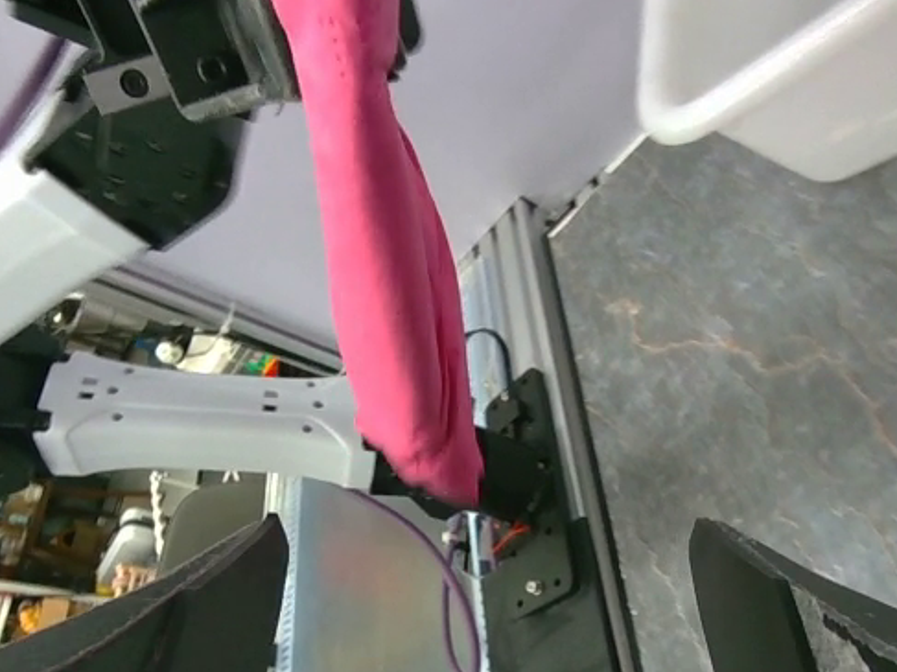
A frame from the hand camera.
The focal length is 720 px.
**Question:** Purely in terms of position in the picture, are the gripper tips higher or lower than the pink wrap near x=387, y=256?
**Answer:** In the picture, the gripper tips appear lower than the pink wrap near x=387, y=256.

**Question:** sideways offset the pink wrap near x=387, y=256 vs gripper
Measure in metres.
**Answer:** 0.015 m to the left, approximately.

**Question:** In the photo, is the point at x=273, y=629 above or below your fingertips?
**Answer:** In the photo, the point at x=273, y=629 is below the fingertips.

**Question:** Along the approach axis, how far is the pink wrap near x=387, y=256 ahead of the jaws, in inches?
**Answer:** Approx. 0.4 in.

